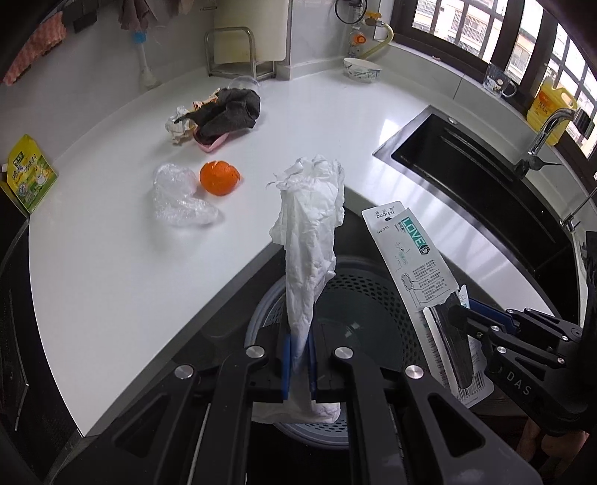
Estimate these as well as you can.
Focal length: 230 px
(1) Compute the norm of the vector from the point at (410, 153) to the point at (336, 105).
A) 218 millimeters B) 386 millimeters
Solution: A)
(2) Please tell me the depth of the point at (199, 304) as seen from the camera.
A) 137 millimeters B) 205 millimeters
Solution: B)
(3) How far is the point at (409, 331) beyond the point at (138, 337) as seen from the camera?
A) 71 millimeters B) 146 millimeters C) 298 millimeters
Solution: B)
